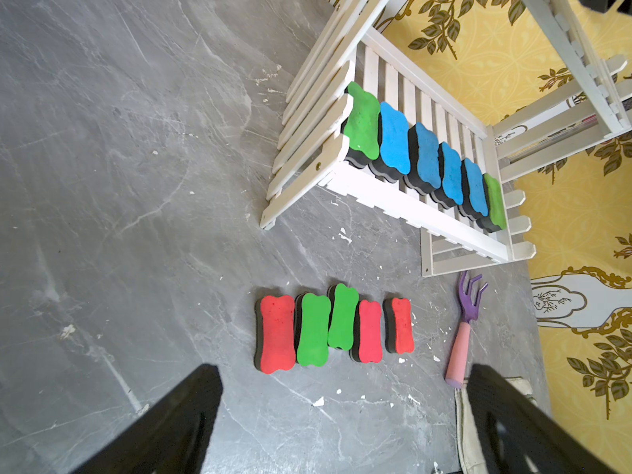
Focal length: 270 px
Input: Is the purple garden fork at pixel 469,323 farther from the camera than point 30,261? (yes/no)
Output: yes
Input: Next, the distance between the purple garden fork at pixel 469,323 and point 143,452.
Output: about 51.3 centimetres
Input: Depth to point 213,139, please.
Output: about 32.1 centimetres
